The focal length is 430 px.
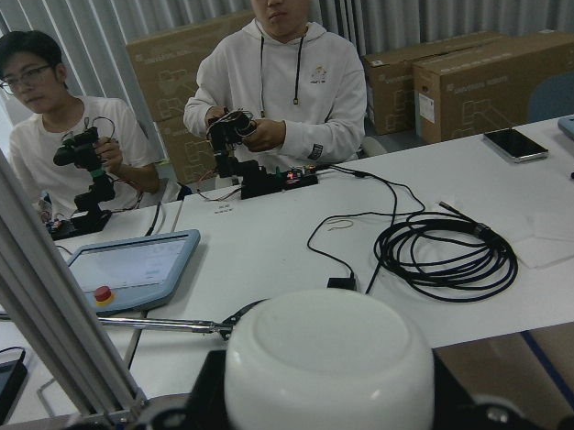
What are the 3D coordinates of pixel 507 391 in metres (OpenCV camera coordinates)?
(0.227, 0.183, 0.437)

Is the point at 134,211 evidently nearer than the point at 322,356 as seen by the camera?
No

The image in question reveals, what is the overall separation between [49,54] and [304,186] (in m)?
0.877

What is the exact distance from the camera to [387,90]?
2.845 m

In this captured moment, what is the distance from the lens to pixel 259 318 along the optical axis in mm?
127

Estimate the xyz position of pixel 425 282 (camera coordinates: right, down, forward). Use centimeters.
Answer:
(22.5, 11.0, 69.1)

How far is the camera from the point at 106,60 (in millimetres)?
3001

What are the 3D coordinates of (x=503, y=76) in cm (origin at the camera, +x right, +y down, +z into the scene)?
(124.1, -79.3, 243.1)

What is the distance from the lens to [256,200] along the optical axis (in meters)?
1.047

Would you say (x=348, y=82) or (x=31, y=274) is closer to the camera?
(x=31, y=274)

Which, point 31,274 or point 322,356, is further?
point 31,274

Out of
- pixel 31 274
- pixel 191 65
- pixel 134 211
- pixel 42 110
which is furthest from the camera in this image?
pixel 191 65

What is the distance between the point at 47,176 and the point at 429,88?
2.091 m

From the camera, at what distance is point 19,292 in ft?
1.264

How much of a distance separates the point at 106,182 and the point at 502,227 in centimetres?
91.1

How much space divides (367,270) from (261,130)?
608mm

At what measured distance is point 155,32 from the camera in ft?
9.610

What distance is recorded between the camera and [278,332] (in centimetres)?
12.1

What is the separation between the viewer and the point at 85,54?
2972mm

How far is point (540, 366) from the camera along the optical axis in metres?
0.452

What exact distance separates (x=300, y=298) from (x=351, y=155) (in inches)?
52.72

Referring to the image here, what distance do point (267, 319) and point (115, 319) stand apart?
2.215 ft

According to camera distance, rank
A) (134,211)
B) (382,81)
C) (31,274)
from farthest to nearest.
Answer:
(382,81)
(134,211)
(31,274)
